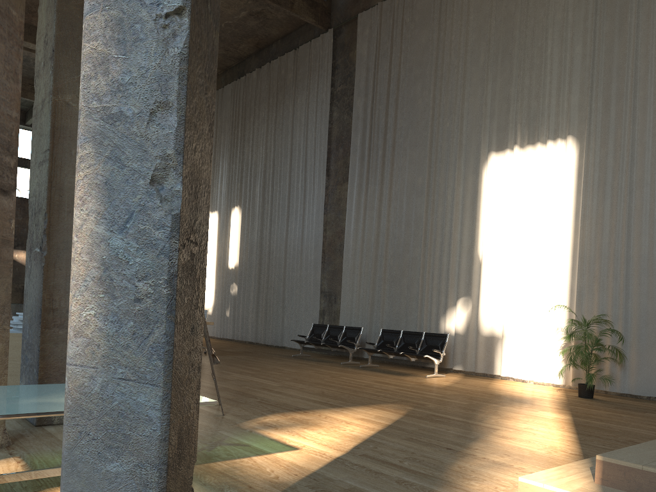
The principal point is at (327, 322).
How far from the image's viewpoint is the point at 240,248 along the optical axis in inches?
712

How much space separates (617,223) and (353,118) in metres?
7.36

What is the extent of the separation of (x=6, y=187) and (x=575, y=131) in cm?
915

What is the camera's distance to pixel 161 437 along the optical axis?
1.65 m

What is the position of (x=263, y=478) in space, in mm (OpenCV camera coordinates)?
(-415, 1010, 3626)

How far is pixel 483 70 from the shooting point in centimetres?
1130

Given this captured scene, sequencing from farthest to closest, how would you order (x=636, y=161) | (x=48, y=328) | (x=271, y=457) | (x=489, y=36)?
(x=489, y=36), (x=636, y=161), (x=48, y=328), (x=271, y=457)

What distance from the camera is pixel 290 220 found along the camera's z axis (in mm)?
16143

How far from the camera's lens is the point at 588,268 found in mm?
9558

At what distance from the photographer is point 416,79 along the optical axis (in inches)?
498

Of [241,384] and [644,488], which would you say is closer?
[644,488]

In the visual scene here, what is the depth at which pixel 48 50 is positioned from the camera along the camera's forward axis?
4804 mm

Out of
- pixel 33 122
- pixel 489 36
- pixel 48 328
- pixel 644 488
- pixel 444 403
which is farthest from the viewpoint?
pixel 489 36

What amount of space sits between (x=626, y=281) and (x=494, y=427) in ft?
15.7

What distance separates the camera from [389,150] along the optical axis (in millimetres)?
13168

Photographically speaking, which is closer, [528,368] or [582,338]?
[582,338]

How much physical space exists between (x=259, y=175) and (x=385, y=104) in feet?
18.0

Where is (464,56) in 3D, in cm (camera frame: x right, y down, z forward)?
(283, -550, 1164)

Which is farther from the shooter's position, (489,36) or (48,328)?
(489,36)

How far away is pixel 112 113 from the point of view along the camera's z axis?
165 cm

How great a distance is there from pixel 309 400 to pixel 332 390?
1.05 meters

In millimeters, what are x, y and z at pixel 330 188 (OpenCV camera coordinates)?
(60, -3595, 15094)

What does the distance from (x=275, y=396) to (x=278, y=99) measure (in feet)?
40.5
